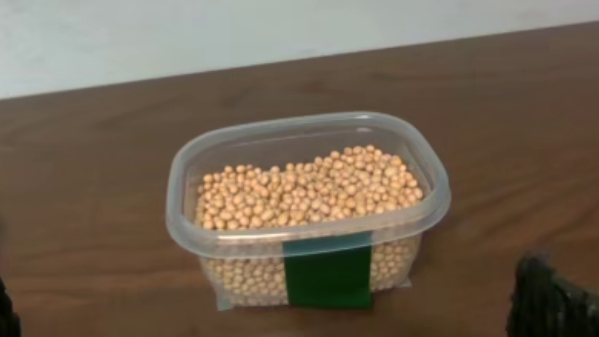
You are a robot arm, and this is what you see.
Which is farther out, the surface at 524,50 or the surface at 330,285?
The surface at 524,50 lies farther out.

Can you tell if the surface at 323,179 is closer to the camera than the surface at 212,10? (yes/no)
Yes.

Distance of the surface at 14,128 from the lens?
Depth: 0.516m.

What distance separates the surface at 66,93 from the camera?
That's 0.584m.

Looking at this photo, what's the depth of the surface at 510,63?
It's about 0.559m away.

Not the pixel distance, the real one: how far is the surface at 14,128 from the surface at 66,93?
Estimated: 0.088m.

how far away is the surface at 212,10 from the surface at 510,63
It's about 0.337m.

